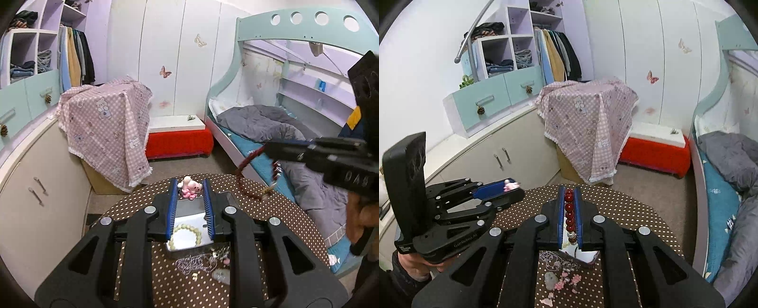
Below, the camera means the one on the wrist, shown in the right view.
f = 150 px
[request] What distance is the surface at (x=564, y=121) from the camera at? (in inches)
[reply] about 40.7 in
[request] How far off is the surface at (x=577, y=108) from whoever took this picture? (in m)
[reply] about 0.916 m
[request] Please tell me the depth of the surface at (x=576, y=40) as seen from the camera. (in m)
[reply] about 1.152 m
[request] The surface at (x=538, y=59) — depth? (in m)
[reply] about 0.992 m
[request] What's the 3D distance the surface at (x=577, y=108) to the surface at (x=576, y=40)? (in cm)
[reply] about 89.6 cm
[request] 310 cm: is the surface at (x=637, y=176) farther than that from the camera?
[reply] no
